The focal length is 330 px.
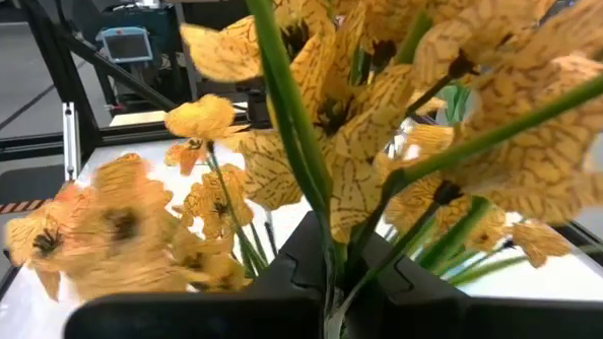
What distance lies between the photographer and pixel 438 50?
7.0 cm

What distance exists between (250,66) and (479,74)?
0.186ft

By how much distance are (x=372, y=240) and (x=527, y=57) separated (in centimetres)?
5.2

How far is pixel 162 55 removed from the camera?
2.57m

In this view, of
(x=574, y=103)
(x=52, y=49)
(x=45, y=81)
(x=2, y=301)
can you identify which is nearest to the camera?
(x=574, y=103)

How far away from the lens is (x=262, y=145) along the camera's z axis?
86mm

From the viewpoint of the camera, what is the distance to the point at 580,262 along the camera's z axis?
0.41m

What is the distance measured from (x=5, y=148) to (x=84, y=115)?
0.19m

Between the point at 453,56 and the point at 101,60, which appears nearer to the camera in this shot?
the point at 453,56

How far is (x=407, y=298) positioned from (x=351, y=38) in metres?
0.06

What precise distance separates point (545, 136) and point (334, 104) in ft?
0.15

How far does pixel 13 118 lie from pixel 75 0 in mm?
3555

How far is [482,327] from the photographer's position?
0.117 ft

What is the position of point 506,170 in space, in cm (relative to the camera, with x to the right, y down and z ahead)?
(4.5, 0.0, 7.2)

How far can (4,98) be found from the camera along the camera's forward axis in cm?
321.4

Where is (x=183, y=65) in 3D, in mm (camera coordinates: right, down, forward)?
(-971, -855, 2683)

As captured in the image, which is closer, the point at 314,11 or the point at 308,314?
the point at 308,314

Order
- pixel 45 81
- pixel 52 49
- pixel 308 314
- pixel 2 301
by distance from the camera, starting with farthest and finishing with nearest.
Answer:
pixel 45 81
pixel 52 49
pixel 2 301
pixel 308 314

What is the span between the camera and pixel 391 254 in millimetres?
72

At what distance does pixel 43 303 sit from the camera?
14.75 inches

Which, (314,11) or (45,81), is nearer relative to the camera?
(314,11)

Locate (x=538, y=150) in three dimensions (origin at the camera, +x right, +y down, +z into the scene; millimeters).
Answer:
(50, -4, 68)

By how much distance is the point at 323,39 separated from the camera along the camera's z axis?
0.08 metres
